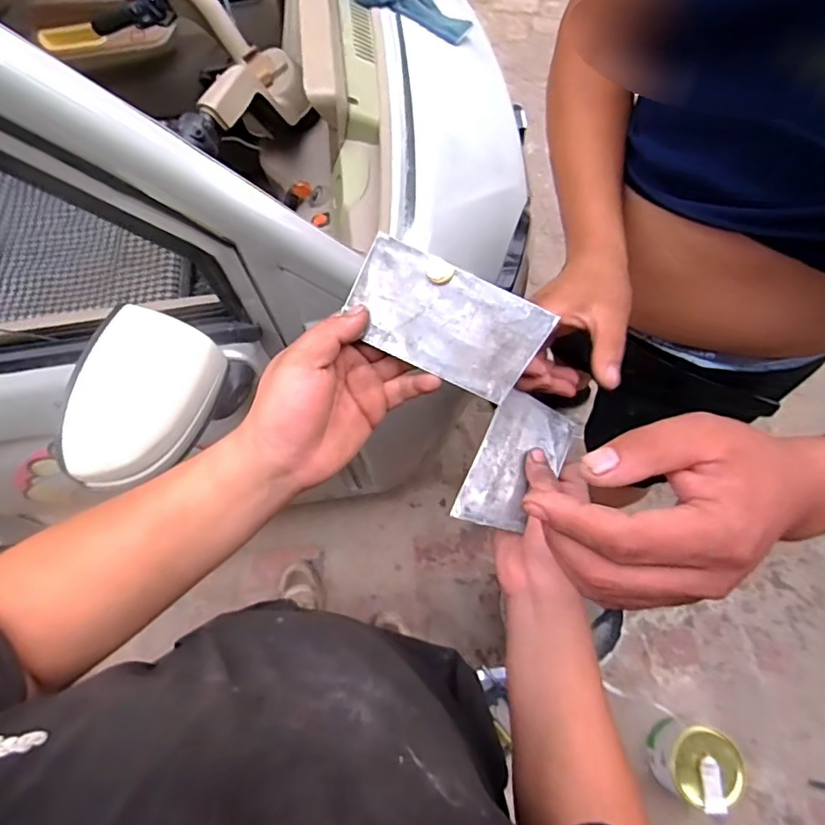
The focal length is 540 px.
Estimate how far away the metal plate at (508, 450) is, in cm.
46.5
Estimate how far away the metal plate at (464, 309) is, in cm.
38.3
